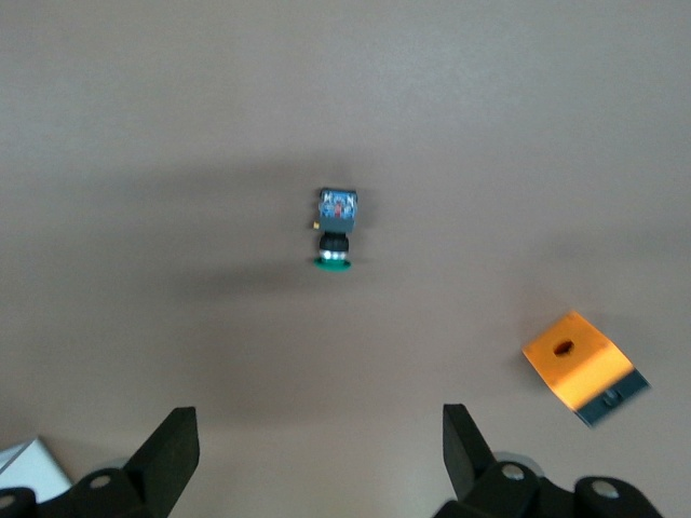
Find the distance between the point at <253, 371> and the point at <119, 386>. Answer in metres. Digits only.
0.161
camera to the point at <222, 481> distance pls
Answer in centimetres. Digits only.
52.8
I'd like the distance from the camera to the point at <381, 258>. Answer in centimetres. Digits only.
43.2
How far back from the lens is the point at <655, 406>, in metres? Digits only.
0.487
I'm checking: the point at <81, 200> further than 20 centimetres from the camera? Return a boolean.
True
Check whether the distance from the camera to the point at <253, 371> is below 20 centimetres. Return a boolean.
False
